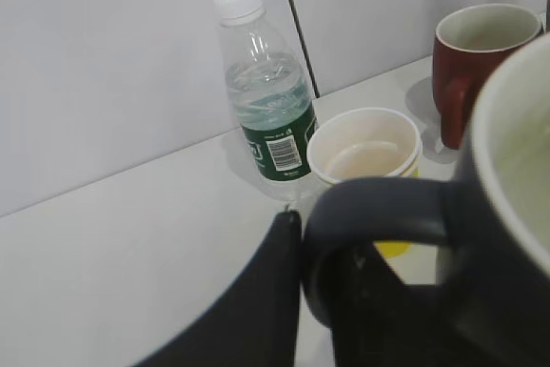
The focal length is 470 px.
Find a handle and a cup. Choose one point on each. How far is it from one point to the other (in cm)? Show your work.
Handle: pixel (366, 210), depth ≈ 8.9 cm
Cup: pixel (364, 142), depth ≈ 32.9 cm
Offset in the image plane ≈ 3.1 cm
Depth offset = 32.9 − 8.9 = 24.0 cm
Straight-line distance = √(offset in the image plane² + depth offset²) = √(3.1² + 24.0²) = 24.2 cm
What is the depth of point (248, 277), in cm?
8.6
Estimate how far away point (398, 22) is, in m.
0.483
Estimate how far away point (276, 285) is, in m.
0.083
